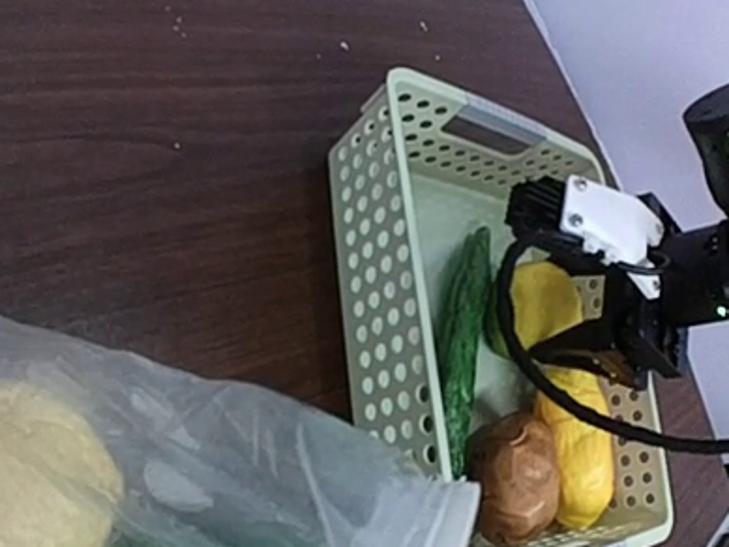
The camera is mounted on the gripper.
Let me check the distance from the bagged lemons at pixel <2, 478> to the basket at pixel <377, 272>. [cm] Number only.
21.9
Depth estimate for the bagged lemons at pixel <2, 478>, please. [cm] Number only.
17.3
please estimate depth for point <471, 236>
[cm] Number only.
45.9
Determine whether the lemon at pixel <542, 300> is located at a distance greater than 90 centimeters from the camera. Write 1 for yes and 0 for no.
0
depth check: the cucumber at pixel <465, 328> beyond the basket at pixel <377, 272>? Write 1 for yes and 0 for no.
1
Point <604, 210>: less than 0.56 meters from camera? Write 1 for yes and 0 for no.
1
